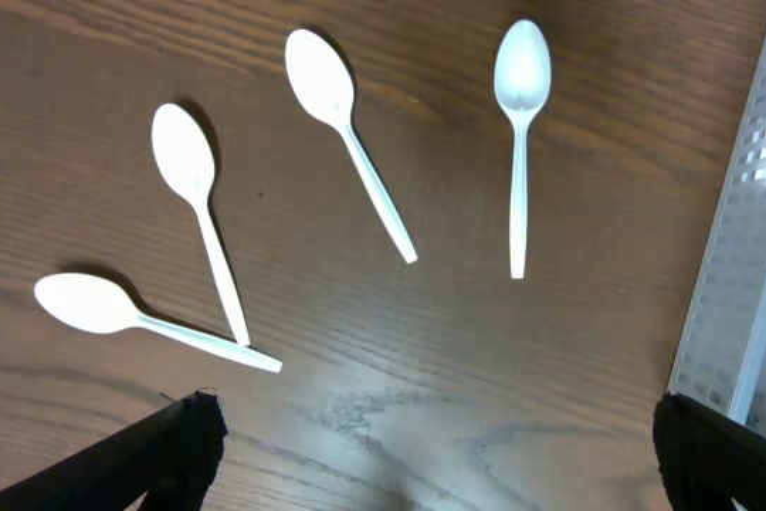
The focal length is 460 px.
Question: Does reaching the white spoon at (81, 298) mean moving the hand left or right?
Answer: Left

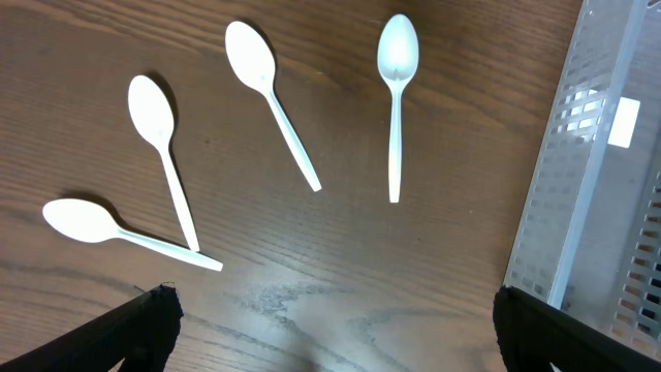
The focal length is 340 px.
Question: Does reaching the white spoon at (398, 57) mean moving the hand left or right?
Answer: Right

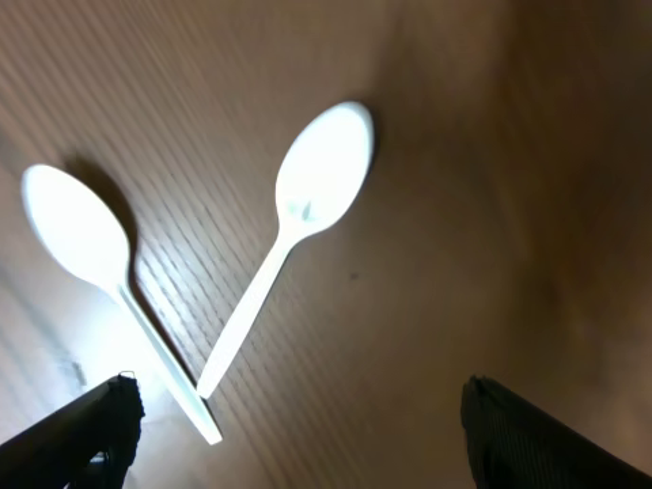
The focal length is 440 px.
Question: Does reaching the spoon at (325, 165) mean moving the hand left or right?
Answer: Right

